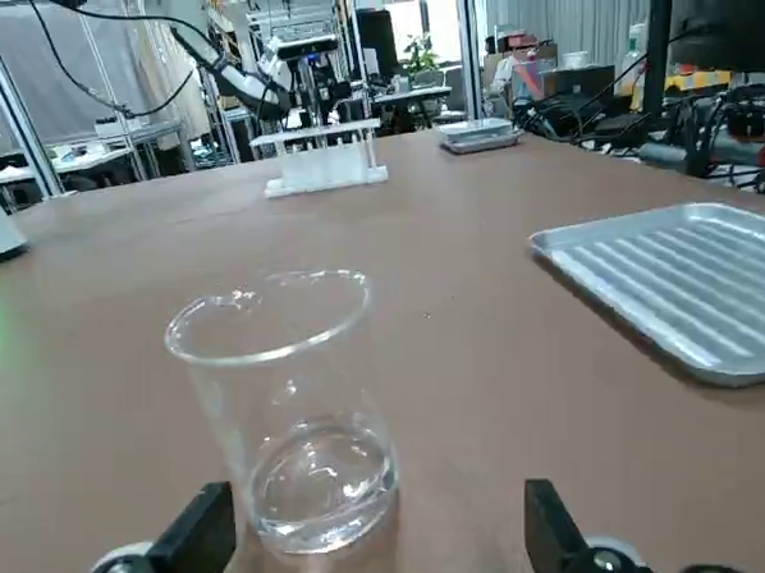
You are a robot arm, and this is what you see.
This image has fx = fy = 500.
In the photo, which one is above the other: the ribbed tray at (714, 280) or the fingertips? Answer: The ribbed tray at (714, 280) appears above the fingertips in the photo.
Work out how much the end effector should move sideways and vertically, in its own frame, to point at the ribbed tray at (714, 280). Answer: Go 23.2 cm to the right and 5.1 cm up.
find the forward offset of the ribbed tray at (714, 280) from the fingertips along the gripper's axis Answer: 21.6 cm forward.
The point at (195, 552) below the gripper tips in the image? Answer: Yes.
